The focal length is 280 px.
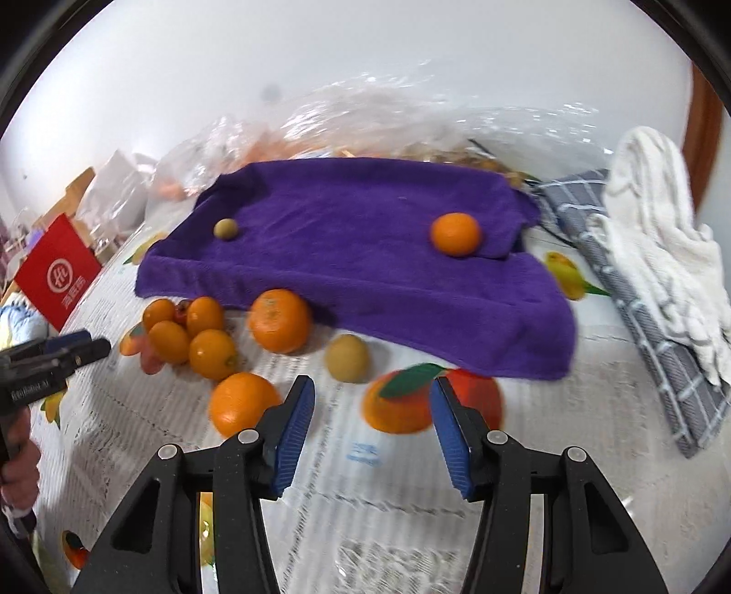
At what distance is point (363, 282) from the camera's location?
167 millimetres

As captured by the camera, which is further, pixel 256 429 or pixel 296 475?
pixel 296 475

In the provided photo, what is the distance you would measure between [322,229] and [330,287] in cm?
11.2

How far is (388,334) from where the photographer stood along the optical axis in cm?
17.9

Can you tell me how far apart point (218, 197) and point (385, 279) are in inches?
9.21

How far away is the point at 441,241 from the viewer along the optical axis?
0.698ft

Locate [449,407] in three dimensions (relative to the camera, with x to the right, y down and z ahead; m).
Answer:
(0.028, 0.034, 0.093)

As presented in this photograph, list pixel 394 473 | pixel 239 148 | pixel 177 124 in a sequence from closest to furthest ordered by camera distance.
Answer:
pixel 394 473 < pixel 239 148 < pixel 177 124

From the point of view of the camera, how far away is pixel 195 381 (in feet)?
0.556

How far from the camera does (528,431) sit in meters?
0.135

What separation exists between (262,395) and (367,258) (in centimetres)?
14.0

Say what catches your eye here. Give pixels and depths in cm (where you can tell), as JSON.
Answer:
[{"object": "grey checked cloth", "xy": [661, 361]}, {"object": "green-yellow fruit", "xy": [347, 357], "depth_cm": 15.4}, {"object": "white towel", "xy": [657, 237]}, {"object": "purple towel", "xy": [366, 246], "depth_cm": 23.8}]

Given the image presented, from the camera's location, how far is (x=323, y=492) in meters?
0.124

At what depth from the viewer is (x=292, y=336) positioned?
0.542ft

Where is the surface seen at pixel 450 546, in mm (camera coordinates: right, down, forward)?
(40, 118, 100)

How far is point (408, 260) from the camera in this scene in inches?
8.79

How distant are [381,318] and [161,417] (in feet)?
0.568

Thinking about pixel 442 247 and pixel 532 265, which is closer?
pixel 532 265
